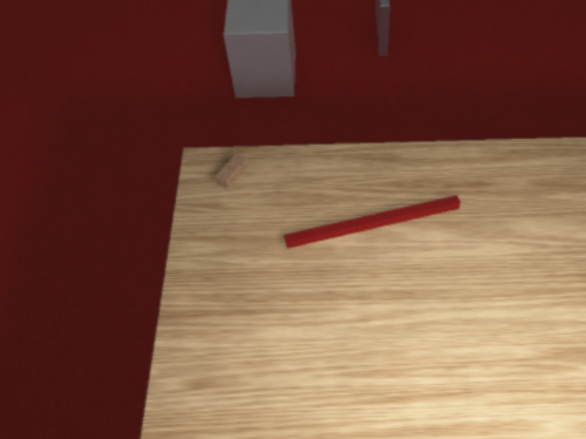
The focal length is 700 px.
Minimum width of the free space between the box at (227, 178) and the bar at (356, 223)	0.13 m
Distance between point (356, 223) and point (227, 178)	0.20 m
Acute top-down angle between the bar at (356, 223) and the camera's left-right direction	13 deg
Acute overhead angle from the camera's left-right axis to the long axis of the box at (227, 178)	57 deg
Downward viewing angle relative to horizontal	52 deg
